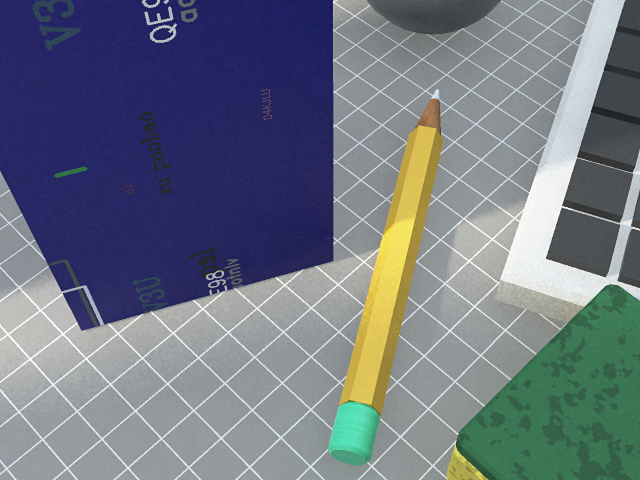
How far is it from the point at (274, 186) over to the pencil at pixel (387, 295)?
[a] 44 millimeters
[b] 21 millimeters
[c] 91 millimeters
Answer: a
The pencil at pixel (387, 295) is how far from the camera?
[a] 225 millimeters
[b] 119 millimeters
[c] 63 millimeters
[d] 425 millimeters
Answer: a
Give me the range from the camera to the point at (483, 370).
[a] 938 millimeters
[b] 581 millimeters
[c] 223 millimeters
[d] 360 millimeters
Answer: c
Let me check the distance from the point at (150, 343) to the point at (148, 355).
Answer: 4 millimeters
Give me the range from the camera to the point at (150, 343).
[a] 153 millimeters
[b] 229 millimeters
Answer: b
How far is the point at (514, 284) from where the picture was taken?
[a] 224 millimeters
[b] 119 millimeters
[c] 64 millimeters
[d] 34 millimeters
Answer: a
